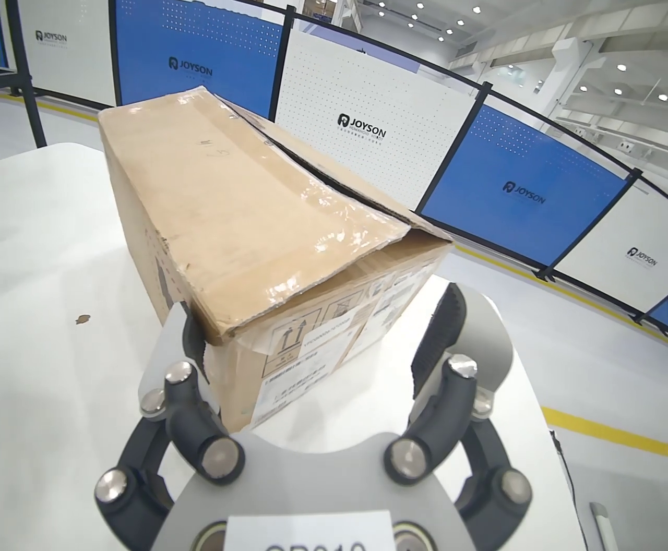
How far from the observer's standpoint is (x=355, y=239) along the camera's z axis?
0.473 ft

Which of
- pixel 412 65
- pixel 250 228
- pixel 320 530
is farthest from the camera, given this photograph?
pixel 412 65

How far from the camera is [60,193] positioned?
39.0cm

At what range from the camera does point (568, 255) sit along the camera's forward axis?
7.722ft

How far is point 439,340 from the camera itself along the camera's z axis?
0.091 meters

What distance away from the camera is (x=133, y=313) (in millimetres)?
281

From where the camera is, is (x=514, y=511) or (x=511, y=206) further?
(x=511, y=206)

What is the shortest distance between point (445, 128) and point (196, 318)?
2.430 meters

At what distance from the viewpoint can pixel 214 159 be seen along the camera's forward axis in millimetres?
181

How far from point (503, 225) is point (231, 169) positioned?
280.5 cm

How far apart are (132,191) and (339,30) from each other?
231.7 cm

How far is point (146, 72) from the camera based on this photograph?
202.7 centimetres

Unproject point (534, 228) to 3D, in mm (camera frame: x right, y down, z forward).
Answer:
(1953, -448, 2288)

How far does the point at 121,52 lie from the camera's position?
76.60 inches

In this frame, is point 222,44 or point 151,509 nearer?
point 151,509

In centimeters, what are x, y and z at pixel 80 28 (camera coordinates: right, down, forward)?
(-211.4, -214.7, 184.0)

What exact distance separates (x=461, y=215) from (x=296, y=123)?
1.732 m

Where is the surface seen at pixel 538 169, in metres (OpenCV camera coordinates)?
(1.761, -0.893, 1.985)

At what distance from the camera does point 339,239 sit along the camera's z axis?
0.143 m

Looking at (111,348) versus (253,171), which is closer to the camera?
(253,171)

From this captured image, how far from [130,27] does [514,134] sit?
3.206m

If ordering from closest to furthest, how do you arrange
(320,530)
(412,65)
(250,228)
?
(320,530)
(250,228)
(412,65)

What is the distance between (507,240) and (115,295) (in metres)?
2.956
